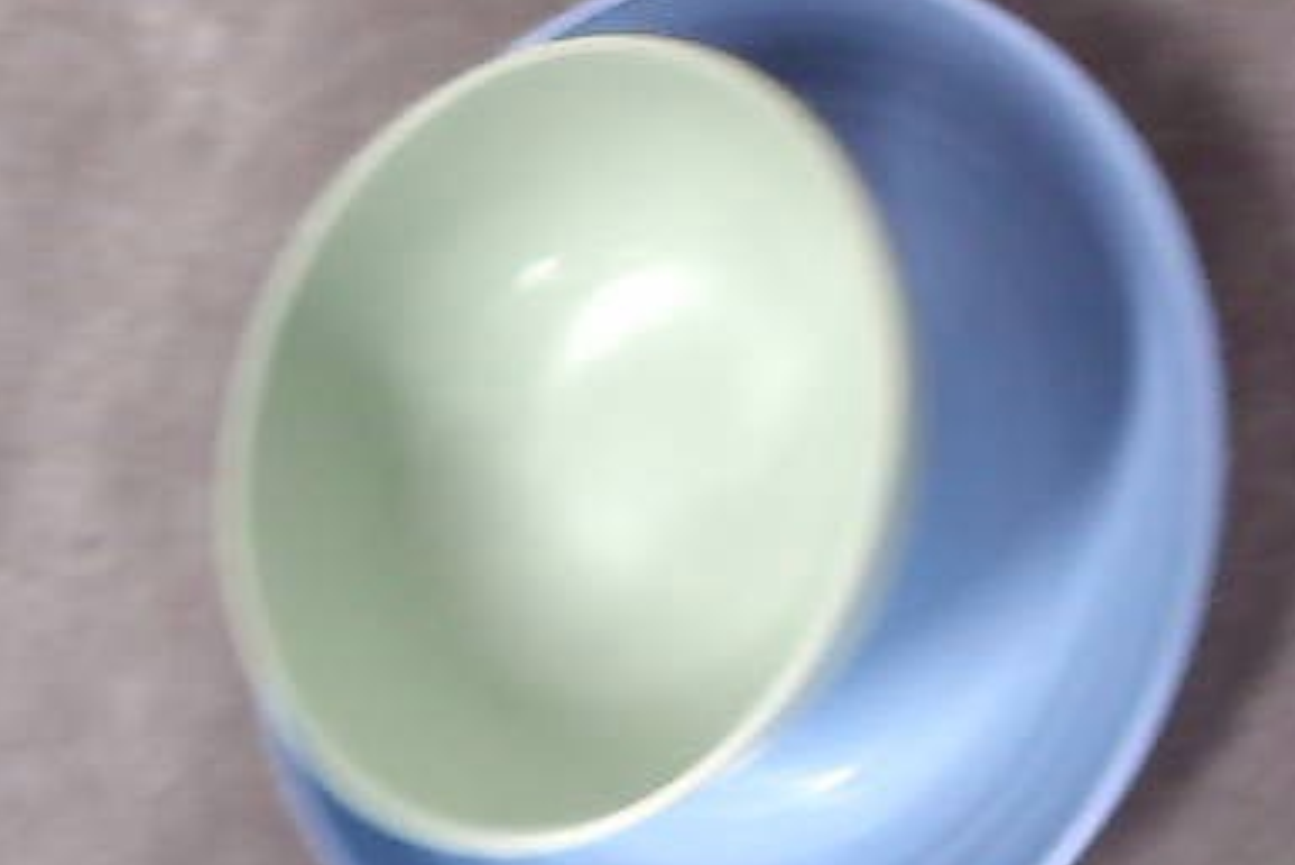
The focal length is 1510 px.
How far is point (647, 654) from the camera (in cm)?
28.9
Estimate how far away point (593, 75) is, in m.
0.260
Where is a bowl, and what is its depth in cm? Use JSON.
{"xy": [563, 442], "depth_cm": 31.3}
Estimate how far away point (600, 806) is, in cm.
24.2
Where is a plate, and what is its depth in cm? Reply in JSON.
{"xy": [1051, 614], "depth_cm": 25.9}
